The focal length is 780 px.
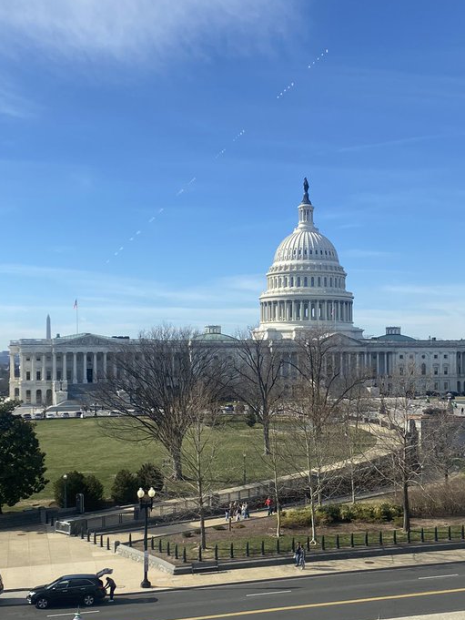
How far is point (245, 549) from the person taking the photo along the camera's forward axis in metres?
32.3

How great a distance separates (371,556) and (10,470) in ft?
66.2

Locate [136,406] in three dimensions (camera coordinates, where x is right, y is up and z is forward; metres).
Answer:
(-7.19, -7.31, 58.72)

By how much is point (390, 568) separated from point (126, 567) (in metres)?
10.7

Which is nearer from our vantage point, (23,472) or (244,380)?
(23,472)

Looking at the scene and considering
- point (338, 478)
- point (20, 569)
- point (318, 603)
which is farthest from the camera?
point (338, 478)

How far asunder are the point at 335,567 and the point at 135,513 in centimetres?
1503

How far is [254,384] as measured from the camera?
65.7 meters

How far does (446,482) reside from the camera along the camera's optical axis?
39706mm

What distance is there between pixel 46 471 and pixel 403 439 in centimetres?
2773

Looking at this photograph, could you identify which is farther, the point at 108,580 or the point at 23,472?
the point at 23,472

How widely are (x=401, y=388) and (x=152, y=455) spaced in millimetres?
22670

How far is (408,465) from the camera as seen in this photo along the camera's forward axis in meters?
35.5

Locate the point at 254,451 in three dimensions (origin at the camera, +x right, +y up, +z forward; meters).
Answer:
(1.66, -10.74, 58.51)

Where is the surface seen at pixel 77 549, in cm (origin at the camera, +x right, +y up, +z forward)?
(-697, -1083, 3499)

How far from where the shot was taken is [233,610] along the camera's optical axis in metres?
23.9

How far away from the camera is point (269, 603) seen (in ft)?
80.7

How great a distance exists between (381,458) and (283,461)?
656 centimetres

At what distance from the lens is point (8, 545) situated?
3615 cm

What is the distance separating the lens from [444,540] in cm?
3284

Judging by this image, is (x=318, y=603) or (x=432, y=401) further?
(x=432, y=401)

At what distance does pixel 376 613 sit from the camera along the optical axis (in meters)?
22.5

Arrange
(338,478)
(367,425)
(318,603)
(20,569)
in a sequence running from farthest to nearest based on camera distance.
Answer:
1. (367,425)
2. (338,478)
3. (20,569)
4. (318,603)
